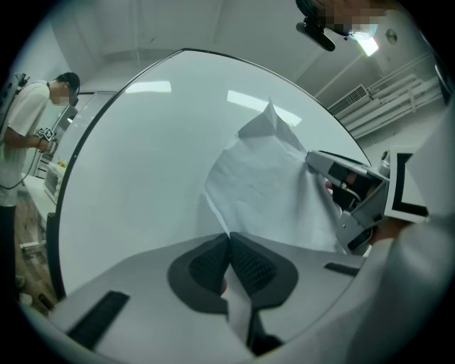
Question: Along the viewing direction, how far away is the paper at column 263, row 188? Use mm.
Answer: 130 mm

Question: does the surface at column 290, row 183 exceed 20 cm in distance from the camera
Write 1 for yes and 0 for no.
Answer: 0

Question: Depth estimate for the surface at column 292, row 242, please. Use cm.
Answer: 12.7 cm

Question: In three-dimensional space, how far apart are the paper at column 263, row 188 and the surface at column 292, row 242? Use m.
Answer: 0.091 m

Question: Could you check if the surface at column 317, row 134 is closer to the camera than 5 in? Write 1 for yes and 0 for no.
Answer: 0

